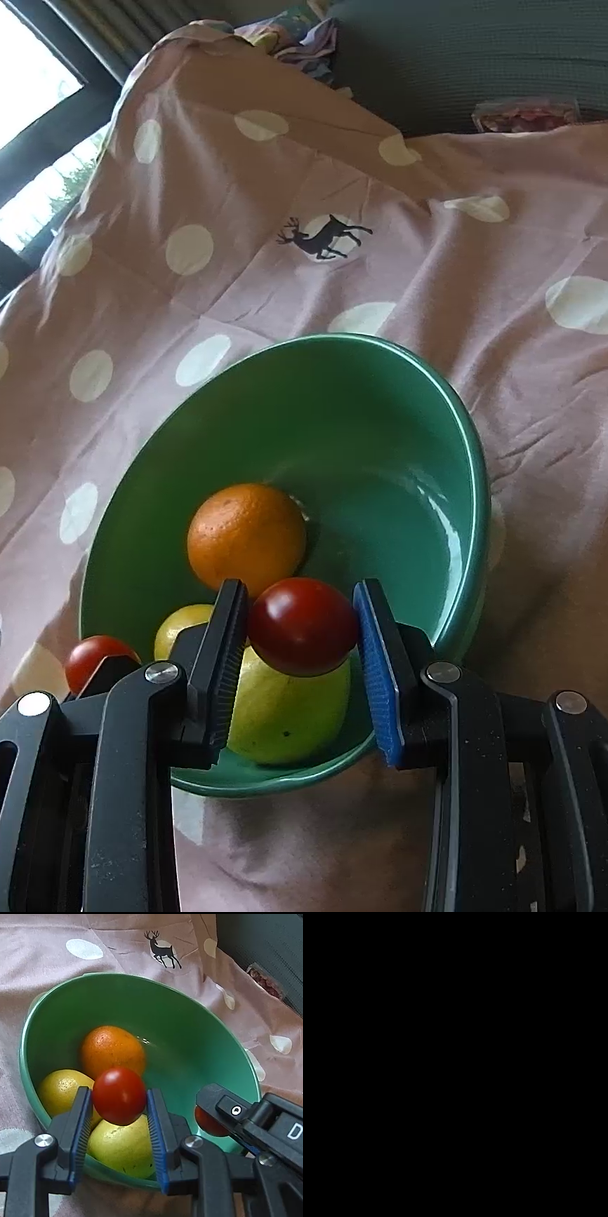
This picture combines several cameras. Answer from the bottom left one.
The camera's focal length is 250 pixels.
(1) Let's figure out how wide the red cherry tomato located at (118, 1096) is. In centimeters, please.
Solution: 3
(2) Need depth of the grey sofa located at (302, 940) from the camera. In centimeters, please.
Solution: 55
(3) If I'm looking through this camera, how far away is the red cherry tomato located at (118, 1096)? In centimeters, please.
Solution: 11
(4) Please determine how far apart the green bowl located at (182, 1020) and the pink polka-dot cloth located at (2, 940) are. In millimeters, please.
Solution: 298
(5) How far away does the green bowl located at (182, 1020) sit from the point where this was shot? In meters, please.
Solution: 0.26
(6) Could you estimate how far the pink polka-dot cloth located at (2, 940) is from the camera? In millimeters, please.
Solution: 336
